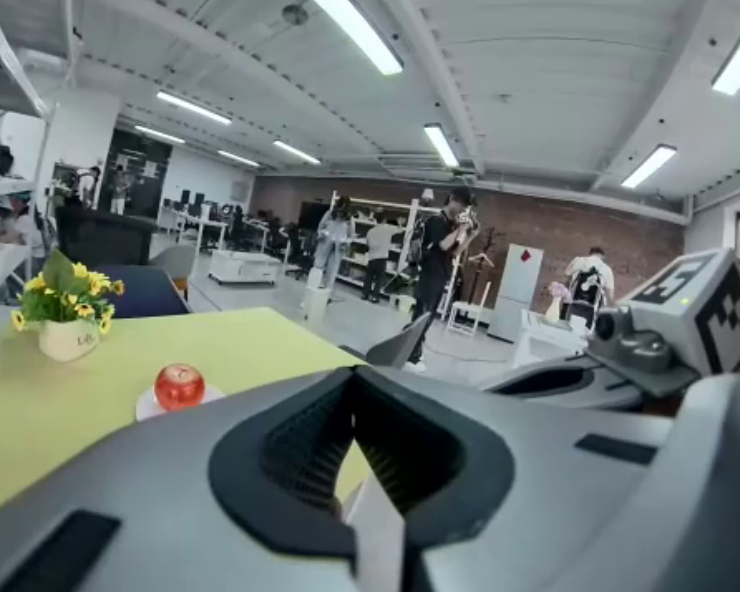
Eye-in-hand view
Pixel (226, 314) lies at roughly 2.5 ft from the camera.
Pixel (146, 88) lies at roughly 7.5 ft from the camera.
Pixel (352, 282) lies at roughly 16.0 ft from the camera.
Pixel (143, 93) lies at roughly 7.9 ft from the camera.
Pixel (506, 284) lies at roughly 12.2 ft from the camera.
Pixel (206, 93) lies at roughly 8.7 ft from the camera.
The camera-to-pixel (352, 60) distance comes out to 6.1 ft.
